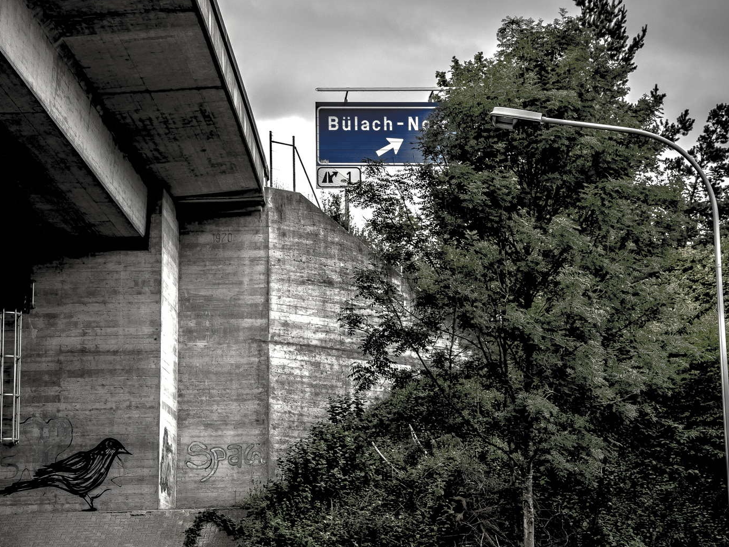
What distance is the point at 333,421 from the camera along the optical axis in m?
20.4

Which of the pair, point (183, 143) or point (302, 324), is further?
point (302, 324)

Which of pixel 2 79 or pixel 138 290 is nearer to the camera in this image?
pixel 2 79

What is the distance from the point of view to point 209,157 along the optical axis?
18279 millimetres

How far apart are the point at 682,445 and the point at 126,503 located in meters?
13.0

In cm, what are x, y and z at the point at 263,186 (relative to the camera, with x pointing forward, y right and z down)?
(2099, -261, -225)

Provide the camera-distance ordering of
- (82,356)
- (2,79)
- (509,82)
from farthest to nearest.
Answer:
1. (82,356)
2. (509,82)
3. (2,79)

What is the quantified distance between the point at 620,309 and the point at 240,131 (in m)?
8.41

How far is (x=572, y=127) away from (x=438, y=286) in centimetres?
411

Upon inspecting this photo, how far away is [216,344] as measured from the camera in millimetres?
20369

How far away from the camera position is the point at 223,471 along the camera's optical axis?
64.2 feet

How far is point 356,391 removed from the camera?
18872mm

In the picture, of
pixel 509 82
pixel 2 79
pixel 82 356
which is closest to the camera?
pixel 2 79

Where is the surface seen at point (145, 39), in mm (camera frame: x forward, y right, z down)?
(13270, -3593, -3841)

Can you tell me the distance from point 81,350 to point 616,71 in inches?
518

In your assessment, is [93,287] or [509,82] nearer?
[509,82]

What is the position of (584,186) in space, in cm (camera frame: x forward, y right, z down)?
(1558, 418, -166)

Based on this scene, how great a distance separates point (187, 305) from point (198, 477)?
426cm

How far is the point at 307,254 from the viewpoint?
21653 mm

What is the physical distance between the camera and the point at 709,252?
27104mm

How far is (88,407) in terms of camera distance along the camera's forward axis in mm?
18089

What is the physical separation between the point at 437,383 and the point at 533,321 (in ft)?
8.78

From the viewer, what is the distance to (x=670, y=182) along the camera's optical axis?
1561 cm
